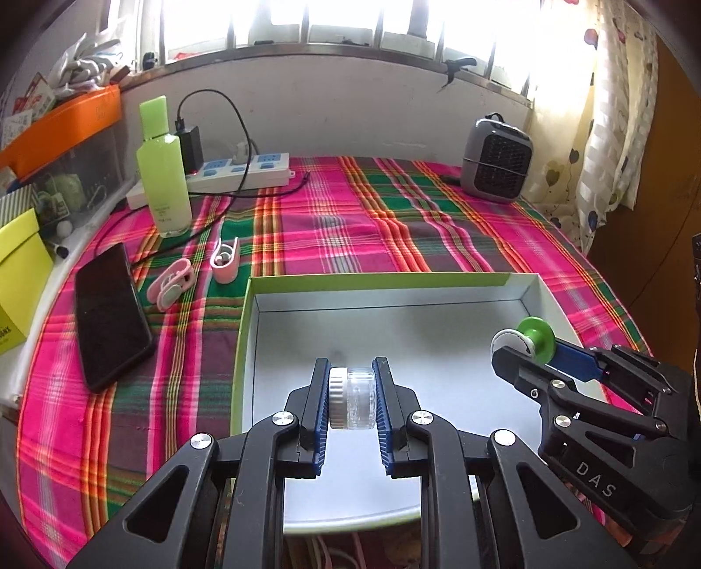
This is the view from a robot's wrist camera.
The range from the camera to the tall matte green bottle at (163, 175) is 8 inches.
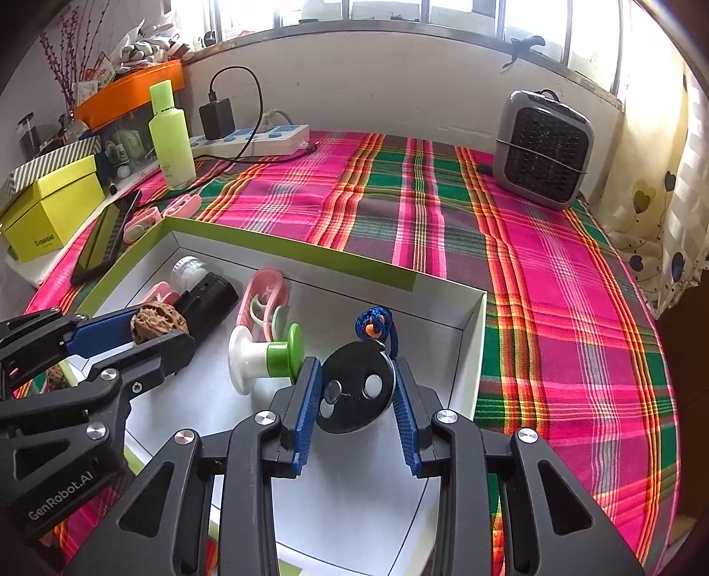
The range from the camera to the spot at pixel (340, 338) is 6 inches.
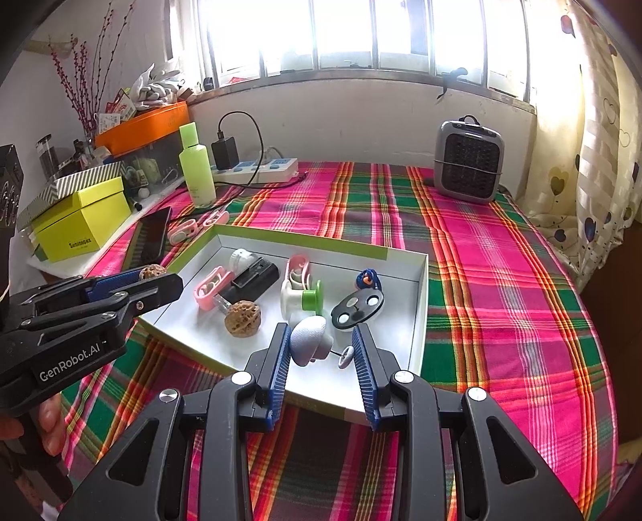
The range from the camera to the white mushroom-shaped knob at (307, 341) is 4 inches.
